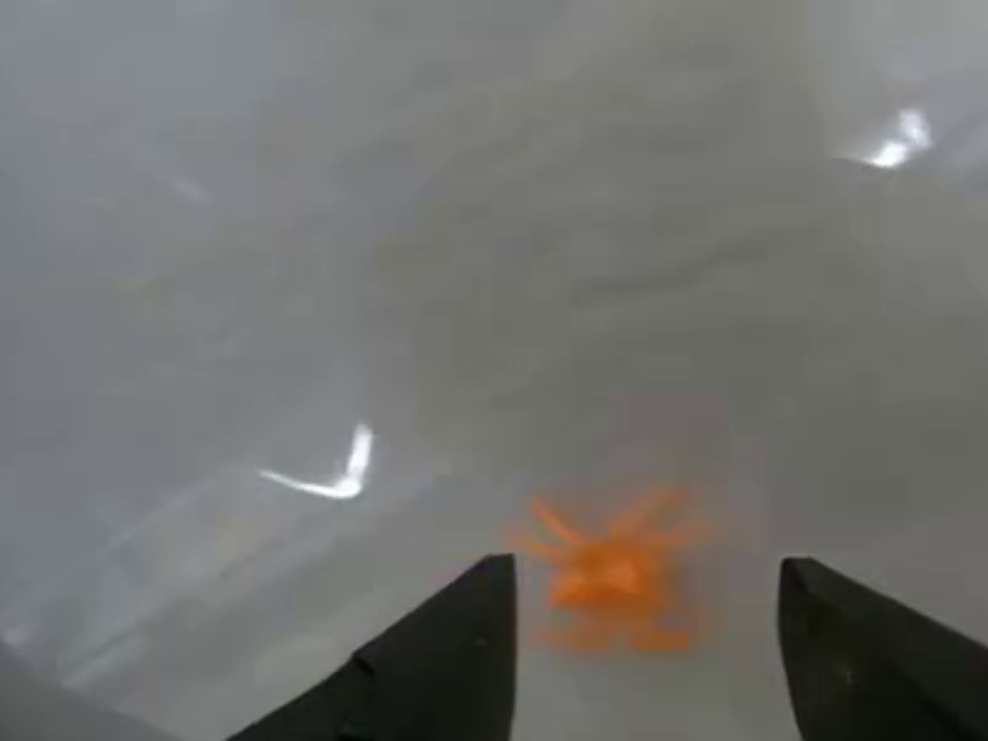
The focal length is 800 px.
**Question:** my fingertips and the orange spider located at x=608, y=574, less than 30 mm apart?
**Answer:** Yes.

